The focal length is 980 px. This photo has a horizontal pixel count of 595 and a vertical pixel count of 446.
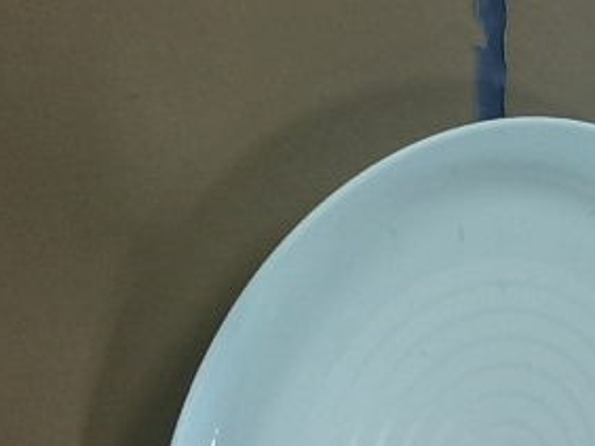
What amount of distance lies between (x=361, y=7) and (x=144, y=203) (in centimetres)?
7.1

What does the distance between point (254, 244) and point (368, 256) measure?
2.7 cm

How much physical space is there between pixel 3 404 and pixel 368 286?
8.3cm

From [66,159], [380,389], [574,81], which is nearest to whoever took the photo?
[66,159]

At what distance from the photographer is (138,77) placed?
220 mm

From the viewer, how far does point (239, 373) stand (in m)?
0.223

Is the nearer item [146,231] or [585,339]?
[146,231]

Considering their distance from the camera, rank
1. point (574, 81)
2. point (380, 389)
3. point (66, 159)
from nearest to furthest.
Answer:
point (66, 159), point (380, 389), point (574, 81)

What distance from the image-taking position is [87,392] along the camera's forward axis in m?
0.222

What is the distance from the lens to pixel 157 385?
0.227 meters

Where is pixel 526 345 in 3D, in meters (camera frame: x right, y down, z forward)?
(0.060, 0.032, 0.255)

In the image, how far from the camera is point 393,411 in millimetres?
243

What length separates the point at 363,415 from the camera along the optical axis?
0.240 m

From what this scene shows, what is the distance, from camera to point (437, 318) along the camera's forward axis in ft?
0.804

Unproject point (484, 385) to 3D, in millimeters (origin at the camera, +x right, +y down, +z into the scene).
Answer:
(48, 41, 252)

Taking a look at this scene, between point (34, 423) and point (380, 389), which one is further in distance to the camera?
point (380, 389)

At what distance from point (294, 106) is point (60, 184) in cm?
5.6

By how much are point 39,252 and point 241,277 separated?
0.045 metres

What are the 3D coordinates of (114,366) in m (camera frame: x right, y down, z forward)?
(-0.039, 0.031, 0.223)

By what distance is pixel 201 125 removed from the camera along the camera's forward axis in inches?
8.90

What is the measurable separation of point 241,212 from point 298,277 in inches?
0.80

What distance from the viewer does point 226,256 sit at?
0.755ft
